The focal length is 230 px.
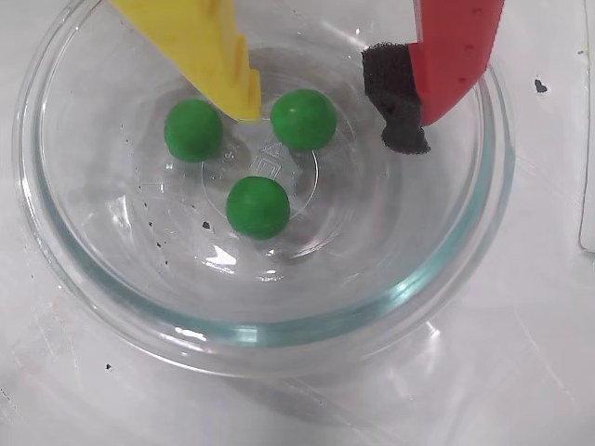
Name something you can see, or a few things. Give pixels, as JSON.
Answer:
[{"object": "glass dish", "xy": [279, 327]}]

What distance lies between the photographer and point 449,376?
13.4 centimetres

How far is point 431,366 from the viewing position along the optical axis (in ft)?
0.447

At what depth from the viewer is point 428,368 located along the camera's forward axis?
0.448 ft

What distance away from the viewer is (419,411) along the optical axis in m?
0.138
